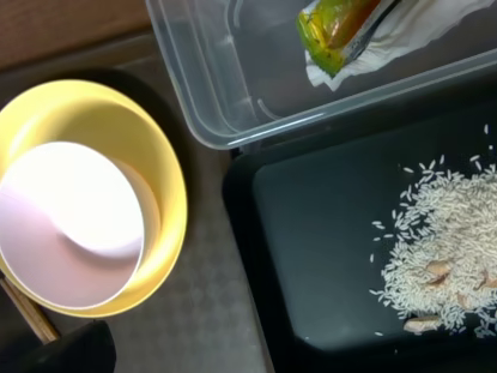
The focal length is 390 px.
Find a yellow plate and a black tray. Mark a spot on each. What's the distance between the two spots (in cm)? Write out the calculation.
Yellow plate: pixel (77, 112), depth ≈ 31.0 cm
Black tray: pixel (319, 185), depth ≈ 29.1 cm
Offset across the image ≈ 20.3 cm
Depth offset = 31.0 - 29.1 = 1.9 cm
Straight-line distance = √(offset across the image² + depth offset²) = √(20.3² + 1.9²) = 20.4 cm
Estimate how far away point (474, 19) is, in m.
0.26
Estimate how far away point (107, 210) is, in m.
0.32
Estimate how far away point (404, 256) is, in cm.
28.7
